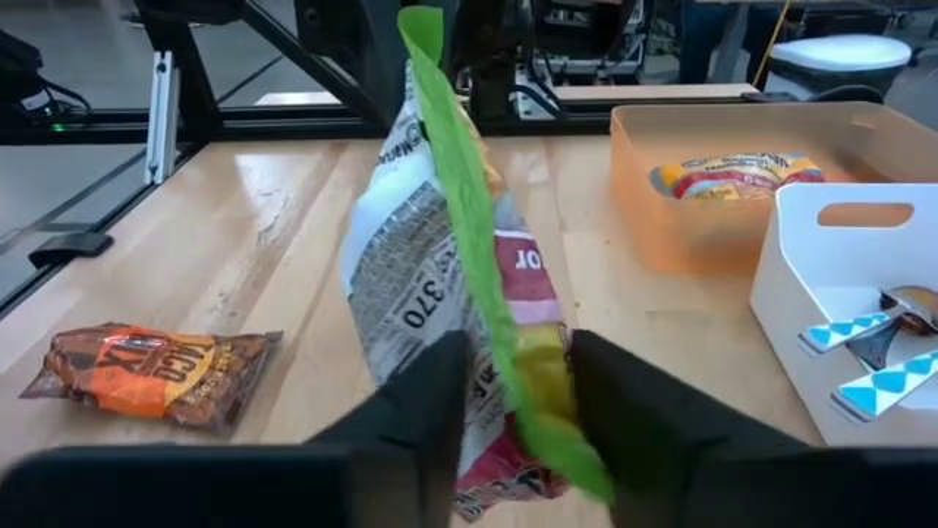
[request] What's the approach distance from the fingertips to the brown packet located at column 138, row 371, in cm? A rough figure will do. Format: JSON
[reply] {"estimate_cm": 14}
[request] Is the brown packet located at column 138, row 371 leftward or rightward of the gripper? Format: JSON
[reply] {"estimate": "left"}
